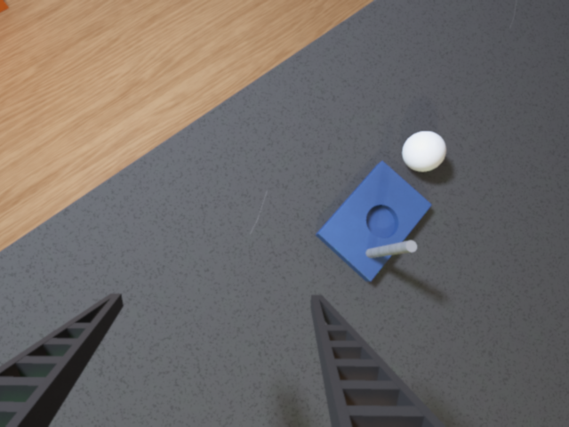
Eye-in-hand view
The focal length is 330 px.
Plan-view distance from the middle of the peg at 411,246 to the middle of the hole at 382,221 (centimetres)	2.7
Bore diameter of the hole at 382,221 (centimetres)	2.6
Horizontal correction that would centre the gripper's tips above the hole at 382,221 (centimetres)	13.1
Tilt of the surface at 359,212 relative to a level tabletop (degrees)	0
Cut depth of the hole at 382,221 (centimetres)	0.6
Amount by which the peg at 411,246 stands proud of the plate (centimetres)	5.7
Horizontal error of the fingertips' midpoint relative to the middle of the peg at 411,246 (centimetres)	11.2
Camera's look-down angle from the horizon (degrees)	75
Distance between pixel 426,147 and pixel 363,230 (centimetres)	7.8
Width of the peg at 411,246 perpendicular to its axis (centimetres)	0.7
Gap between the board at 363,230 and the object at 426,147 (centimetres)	1.1
